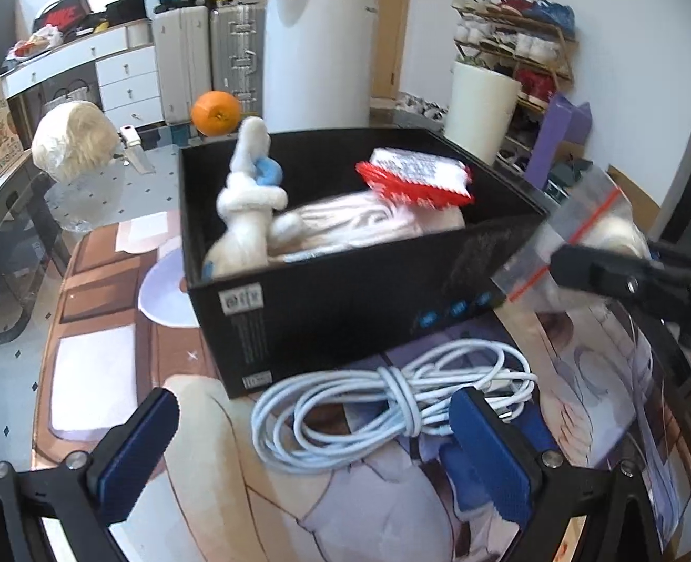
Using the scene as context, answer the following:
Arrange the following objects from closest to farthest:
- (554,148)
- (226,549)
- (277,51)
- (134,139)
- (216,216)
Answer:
(226,549)
(216,216)
(277,51)
(134,139)
(554,148)

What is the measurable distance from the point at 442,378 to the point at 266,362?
0.256 feet

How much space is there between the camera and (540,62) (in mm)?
990

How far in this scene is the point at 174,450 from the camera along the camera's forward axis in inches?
4.38

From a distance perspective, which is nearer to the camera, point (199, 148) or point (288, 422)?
point (288, 422)

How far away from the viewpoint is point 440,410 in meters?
0.129

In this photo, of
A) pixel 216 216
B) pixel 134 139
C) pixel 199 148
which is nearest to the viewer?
pixel 199 148

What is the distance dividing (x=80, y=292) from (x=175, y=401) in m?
0.141

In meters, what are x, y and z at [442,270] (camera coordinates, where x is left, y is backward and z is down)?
(-0.041, -0.131, -0.005)

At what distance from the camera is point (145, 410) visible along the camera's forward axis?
0.079 metres

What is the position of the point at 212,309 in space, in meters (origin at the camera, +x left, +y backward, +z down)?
(0.040, -0.090, 0.008)

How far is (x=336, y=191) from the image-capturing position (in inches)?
8.60

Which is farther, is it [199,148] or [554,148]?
[554,148]

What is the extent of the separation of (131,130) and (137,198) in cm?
23.3

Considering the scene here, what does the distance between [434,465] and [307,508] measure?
0.190 ft

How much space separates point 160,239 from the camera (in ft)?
0.686

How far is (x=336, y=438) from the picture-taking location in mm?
120

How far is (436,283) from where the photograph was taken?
0.136 meters

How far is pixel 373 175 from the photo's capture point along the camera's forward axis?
0.163 m

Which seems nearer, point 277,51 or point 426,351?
point 426,351

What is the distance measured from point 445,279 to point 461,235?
2.5 cm

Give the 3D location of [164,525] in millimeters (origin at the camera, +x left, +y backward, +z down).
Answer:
(70, -86, 98)

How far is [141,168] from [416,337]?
336 millimetres
